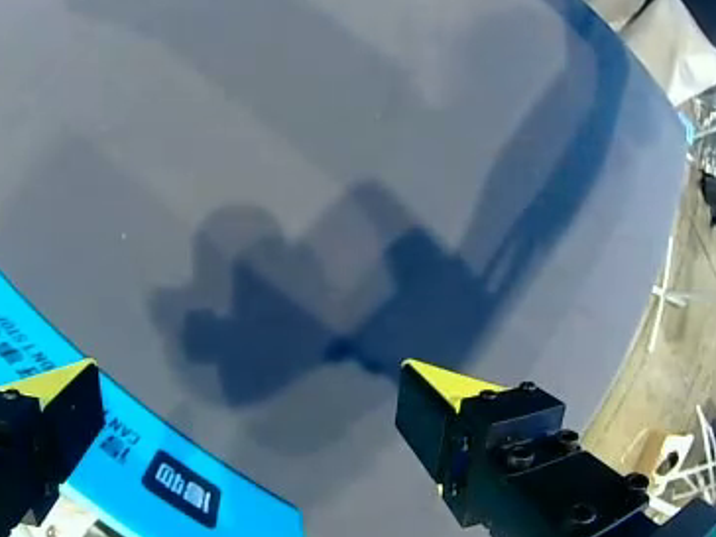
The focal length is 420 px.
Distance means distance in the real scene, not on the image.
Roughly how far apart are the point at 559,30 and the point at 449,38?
0.164 m

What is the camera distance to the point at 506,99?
36.4 centimetres

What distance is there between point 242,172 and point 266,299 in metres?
0.101

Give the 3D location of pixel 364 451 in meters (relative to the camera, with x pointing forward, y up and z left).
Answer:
(0.334, -0.156, -0.013)

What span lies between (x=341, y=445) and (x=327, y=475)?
3.0 cm

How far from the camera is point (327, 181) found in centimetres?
32.3

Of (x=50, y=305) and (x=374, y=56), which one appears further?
(x=374, y=56)

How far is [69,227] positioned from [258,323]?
174 mm

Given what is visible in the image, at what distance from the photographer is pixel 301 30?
1.042ft

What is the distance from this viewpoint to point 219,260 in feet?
0.999

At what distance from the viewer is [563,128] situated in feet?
1.250

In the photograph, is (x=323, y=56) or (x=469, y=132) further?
(x=469, y=132)

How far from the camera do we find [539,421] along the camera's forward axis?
84 millimetres

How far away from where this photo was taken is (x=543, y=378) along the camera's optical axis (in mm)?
376

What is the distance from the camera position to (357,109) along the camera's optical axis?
32.9 cm

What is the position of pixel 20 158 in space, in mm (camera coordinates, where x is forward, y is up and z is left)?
(260, 89, 285)

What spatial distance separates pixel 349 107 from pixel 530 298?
238 millimetres

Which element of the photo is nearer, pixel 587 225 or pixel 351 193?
pixel 351 193

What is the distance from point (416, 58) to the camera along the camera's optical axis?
0.342m

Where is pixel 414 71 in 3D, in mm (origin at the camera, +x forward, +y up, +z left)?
(341, 171, -57)

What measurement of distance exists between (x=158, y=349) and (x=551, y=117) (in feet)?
1.393
